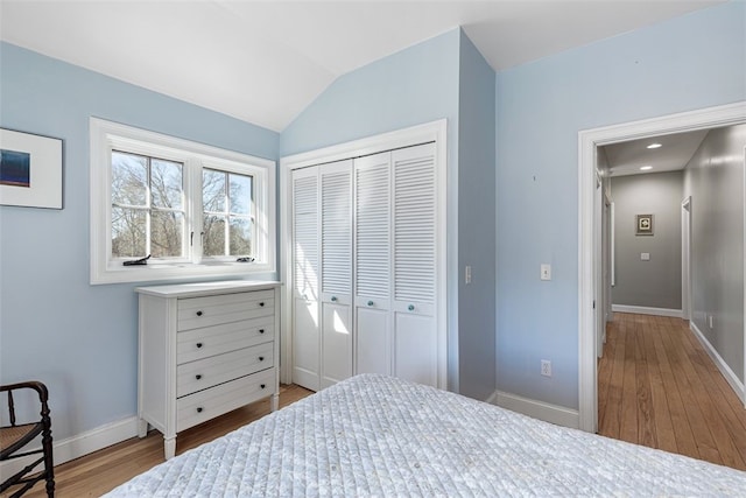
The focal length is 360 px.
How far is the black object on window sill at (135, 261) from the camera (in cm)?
239.5
